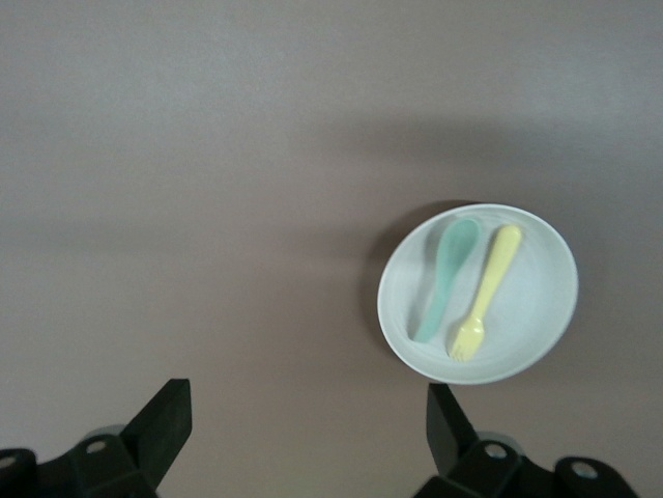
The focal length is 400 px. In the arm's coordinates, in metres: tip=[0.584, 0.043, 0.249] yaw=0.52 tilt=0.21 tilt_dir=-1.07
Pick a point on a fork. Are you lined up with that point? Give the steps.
Fork: pixel (486, 294)
Where the gripper would land: (324, 240)
Offset right in the picture ~ 0.168 m
Offset up in the picture ~ -0.061 m
Picture right, in the arm's axes = (cos(yaw), sin(yaw)) = (cos(0.52), sin(0.52)) = (0.868, 0.497)
Picture up, in the arm's axes = (-sin(yaw), cos(yaw)) = (-0.497, 0.868)
Move = offset right * picture right + offset up * picture up = 0.168 * (0.868, 0.497) + (-0.061) * (-0.497, 0.868) = (0.176, 0.031) m
New position = tip + move = (0.584, 0.043) + (0.176, 0.031) = (0.760, 0.074) m
Length of the move = sqrt(0.176**2 + 0.031**2) = 0.179 m
Lined up (within 0.02 m)? 0.179 >= 0.02, so no
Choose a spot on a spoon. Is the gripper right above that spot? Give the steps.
Spoon: pixel (445, 278)
Where the gripper would land: (324, 240)
Offset right in the picture ~ 0.122 m
Offset up in the picture ~ -0.040 m
Picture right, in the arm's axes = (cos(yaw), sin(yaw)) = (cos(0.52), sin(0.52)) = (0.868, 0.497)
Picture up, in the arm's axes = (-sin(yaw), cos(yaw)) = (-0.497, 0.868)
Move = offset right * picture right + offset up * picture up = 0.122 * (0.868, 0.497) + (-0.040) * (-0.497, 0.868) = (0.126, 0.026) m
New position = tip + move = (0.584, 0.043) + (0.126, 0.026) = (0.710, 0.069) m
Length of the move = sqrt(0.126**2 + 0.026**2) = 0.129 m
Lined up (within 0.02 m)? 0.129 >= 0.02, so no
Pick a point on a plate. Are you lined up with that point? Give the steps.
Plate: pixel (539, 312)
Where the gripper would land: (324, 240)
Offset right in the picture ~ 0.229 m
Offset up in the picture ~ -0.085 m
Picture right, in the arm's axes = (cos(yaw), sin(yaw)) = (cos(0.52), sin(0.52)) = (0.868, 0.497)
Picture up, in the arm's axes = (-sin(yaw), cos(yaw)) = (-0.497, 0.868)
Move = offset right * picture right + offset up * picture up = 0.229 * (0.868, 0.497) + (-0.085) * (-0.497, 0.868) = (0.241, 0.040) m
New position = tip + move = (0.584, 0.043) + (0.241, 0.040) = (0.825, 0.083) m
Length of the move = sqrt(0.241**2 + 0.040**2) = 0.244 m
Lined up (within 0.02 m)? 0.244 >= 0.02, so no
